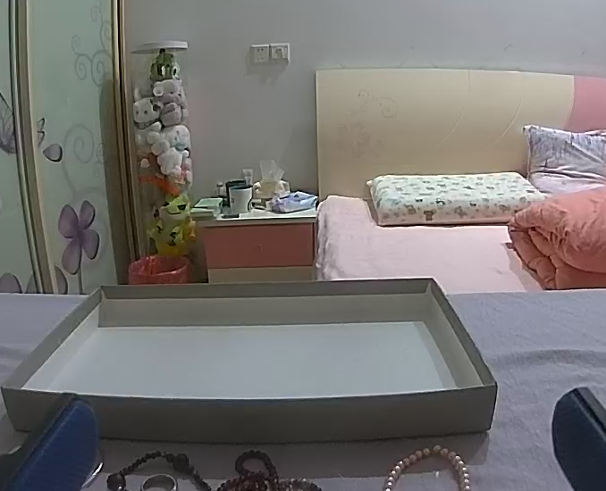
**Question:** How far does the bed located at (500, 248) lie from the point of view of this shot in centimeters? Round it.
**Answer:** The image puts the bed located at (500, 248) at a depth of 166 cm.

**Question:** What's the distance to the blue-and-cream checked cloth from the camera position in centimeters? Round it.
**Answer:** The camera can't see the blue-and-cream checked cloth from here.

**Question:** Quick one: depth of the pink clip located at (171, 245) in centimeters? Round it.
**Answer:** I can't tell, because I don't see any pink clip.

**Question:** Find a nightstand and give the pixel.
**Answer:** (259, 236)

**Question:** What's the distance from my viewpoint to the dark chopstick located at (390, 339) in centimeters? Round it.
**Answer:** I can't see the dark chopstick here.

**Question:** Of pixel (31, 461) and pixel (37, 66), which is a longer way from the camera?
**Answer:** From the camera's viewpoint, the farther of pixel (31, 461) and pixel (37, 66) is pixel (37, 66).

